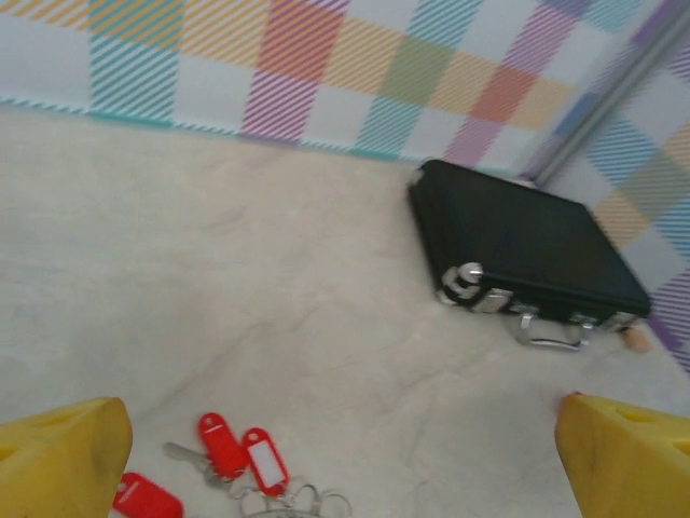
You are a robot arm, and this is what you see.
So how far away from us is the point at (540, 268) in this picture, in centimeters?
48.4
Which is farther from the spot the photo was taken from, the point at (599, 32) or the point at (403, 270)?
point at (599, 32)
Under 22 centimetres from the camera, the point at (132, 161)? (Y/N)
N
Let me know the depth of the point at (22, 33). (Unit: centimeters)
41.2
